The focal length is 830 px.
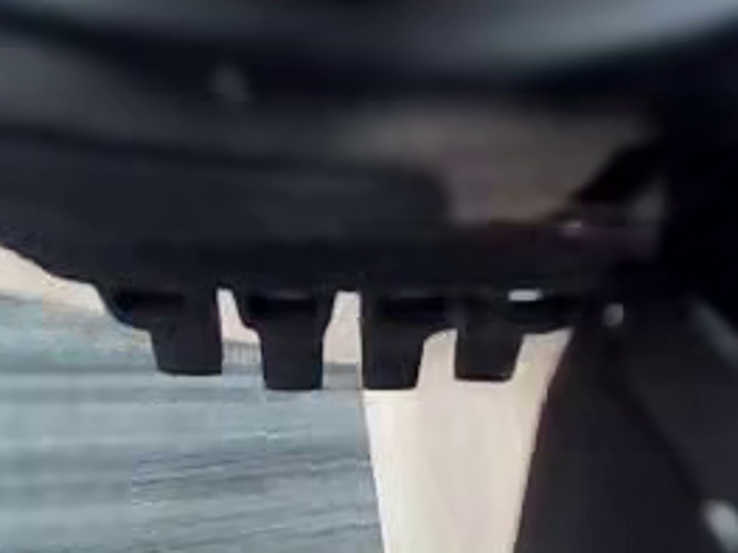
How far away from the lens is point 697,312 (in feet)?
0.17

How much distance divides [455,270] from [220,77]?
2.5cm

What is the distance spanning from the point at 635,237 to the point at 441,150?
16mm

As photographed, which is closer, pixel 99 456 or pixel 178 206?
pixel 178 206

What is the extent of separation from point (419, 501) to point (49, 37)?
0.58 metres

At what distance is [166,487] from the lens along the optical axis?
0.57m

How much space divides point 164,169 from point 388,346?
2.91 inches

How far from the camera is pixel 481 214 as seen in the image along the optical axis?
59 mm

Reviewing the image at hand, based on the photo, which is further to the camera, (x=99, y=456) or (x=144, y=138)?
(x=99, y=456)

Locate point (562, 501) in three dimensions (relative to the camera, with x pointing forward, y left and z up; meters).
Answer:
(0.059, -0.014, -0.016)

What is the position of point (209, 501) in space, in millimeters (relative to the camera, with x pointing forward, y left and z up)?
(582, 116, -162)

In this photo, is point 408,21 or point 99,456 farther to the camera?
point 99,456

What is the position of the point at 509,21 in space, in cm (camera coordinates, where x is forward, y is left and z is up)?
(4.9, -0.7, 1.3)

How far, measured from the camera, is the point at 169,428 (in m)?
0.59

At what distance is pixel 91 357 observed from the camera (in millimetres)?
597

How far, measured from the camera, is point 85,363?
593mm

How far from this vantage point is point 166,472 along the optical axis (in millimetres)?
579

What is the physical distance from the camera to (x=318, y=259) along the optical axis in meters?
0.07

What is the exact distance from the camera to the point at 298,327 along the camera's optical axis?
12.7 cm
